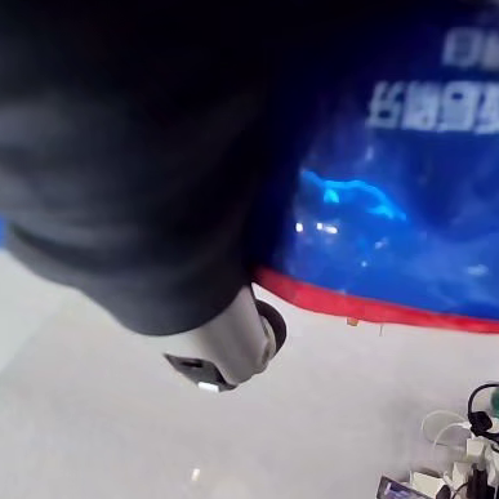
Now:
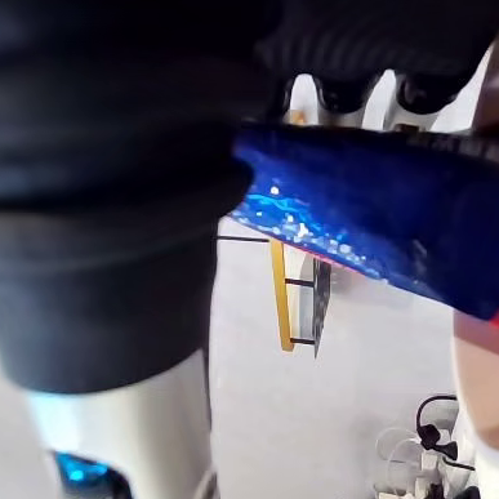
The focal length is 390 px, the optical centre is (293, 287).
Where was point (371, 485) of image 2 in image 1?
[407, 464]
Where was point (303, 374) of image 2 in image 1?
[355, 352]
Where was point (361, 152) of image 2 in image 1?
moved
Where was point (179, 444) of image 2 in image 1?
moved
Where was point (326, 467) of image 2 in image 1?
[363, 442]
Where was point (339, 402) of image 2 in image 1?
[387, 381]
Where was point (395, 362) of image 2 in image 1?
[453, 346]
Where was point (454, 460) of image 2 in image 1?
out of view
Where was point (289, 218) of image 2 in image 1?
moved
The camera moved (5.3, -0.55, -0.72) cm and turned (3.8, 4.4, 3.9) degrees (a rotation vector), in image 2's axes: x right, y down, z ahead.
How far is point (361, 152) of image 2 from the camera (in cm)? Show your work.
In image 1: it moved, so can't triangulate
Depth by eye ~ 9.1 cm
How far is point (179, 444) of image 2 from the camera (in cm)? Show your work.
In image 1: it moved, so can't triangulate
Depth by eye ~ 7.3 cm
